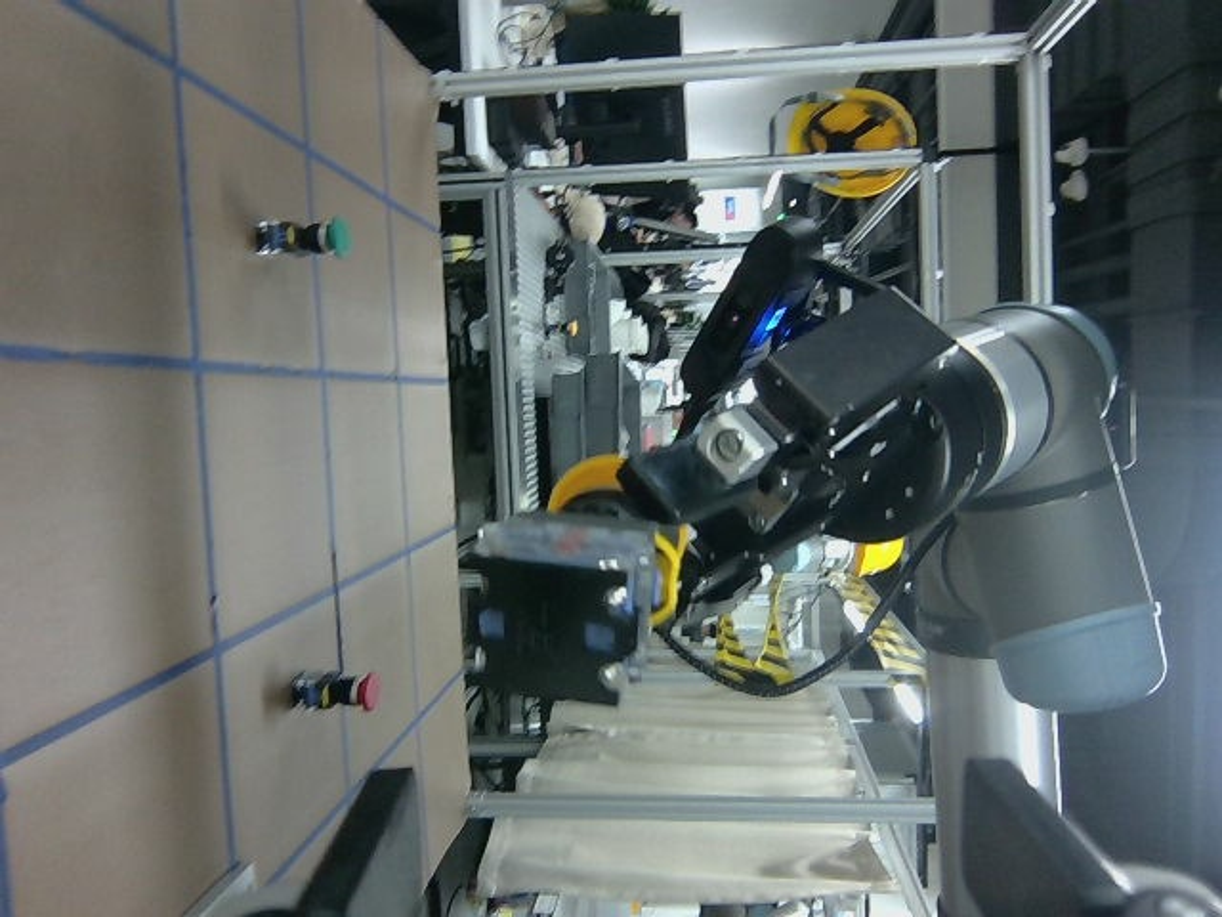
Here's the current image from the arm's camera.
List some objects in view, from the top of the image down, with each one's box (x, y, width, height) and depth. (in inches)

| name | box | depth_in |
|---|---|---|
| metal shelf rack | [433, 0, 663, 915] | 52.3 |
| green push button | [325, 218, 26, 40] | 33.1 |

